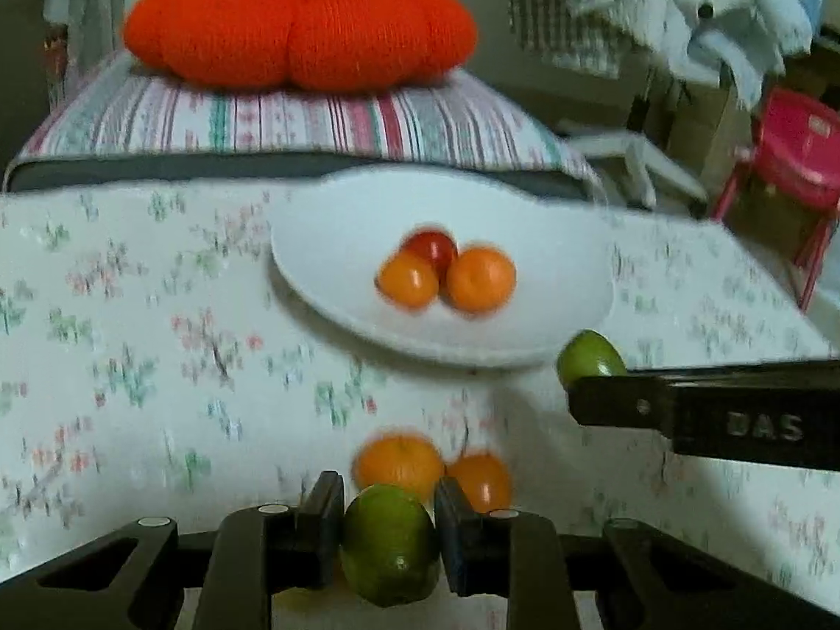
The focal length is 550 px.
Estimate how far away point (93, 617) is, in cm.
6.1
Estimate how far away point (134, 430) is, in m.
0.239
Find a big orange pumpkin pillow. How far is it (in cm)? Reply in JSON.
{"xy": [301, 34], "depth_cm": 38.9}
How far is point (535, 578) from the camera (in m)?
0.078
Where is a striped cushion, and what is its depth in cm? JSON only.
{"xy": [294, 119], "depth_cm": 43.1}
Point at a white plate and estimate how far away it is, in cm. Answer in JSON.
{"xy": [330, 307], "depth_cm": 26.8}
